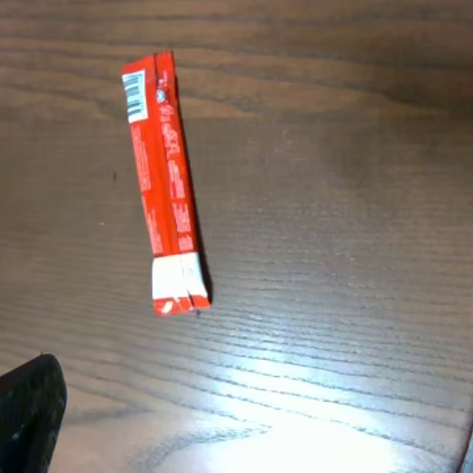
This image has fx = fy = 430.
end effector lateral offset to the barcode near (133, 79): 8.5 cm left.
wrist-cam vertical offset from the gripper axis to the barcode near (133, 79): 4.9 cm up.
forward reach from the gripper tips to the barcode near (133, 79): 20.4 cm.
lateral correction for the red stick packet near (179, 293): Left.
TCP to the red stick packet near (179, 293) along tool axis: 14.4 cm.
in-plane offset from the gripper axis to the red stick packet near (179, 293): 5.5 cm left and 6.6 cm down.
